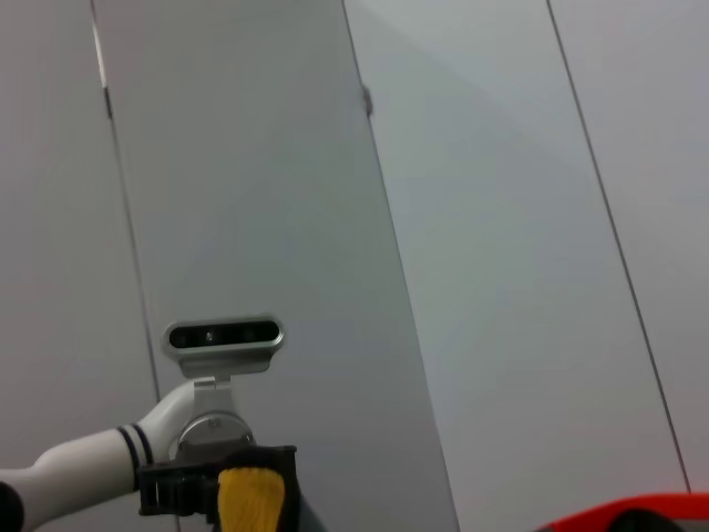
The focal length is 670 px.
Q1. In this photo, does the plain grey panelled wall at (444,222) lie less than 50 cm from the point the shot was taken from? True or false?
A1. False

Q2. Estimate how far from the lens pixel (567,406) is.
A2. Around 81.5 cm

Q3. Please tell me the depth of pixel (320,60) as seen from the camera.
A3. Around 110.9 cm

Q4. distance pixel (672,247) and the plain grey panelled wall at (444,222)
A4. Around 35.9 cm

